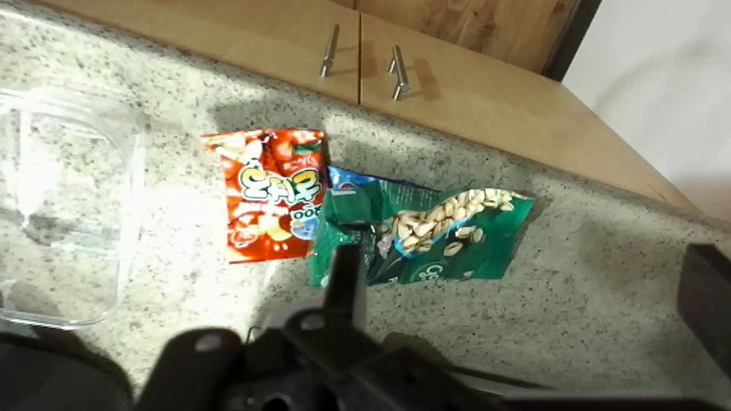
What is the true 3D distance from the spot at (63, 156) to the blue sachet at pixel (349, 177), in millimeters?
Answer: 245 millimeters
Tell me how far into the scene the blue sachet at pixel (349, 177) sits, measured from the camera. Give it in millimeters.
Answer: 530 millimeters
What distance is there between the spot at (5, 405) and the spot at (491, 27), in millimeters?
Answer: 1113 millimeters
What is the depth value of the spot at (712, 326), in millimeters?
Answer: 136 millimeters
Compared with the spot at (415, 5), is the spot at (27, 0) farther from the camera? True or false?
Answer: False
Which one is less deep in the scene, the spot at (491, 27) or the spot at (63, 156)?
Answer: The spot at (63, 156)
